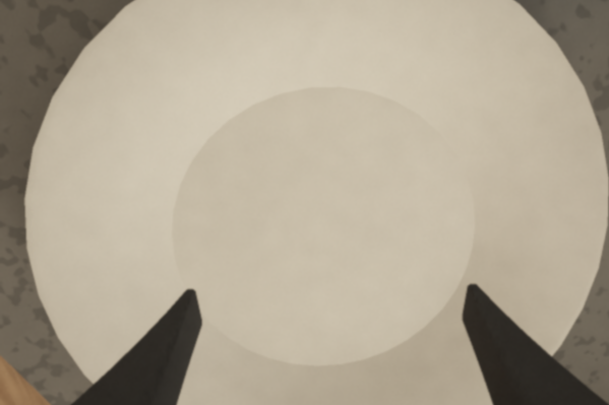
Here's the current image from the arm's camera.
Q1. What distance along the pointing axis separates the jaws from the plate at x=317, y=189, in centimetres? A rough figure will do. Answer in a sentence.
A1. To be level with the plate at x=317, y=189, the gripper must still advance 7 centimetres.

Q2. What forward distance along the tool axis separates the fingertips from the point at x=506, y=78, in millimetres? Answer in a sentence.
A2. The forward offset of the point at x=506, y=78 from the gripper's fingertips along the approach axis is 74 millimetres.

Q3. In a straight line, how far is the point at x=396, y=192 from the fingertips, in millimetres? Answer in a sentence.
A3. The point at x=396, y=192 is located 78 millimetres from the end effector's fingertips.

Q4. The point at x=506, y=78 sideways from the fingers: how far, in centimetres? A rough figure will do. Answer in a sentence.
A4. Seen from the wrist camera, the point at x=506, y=78 is offset from the fingertips by 7 centimetres to the right.

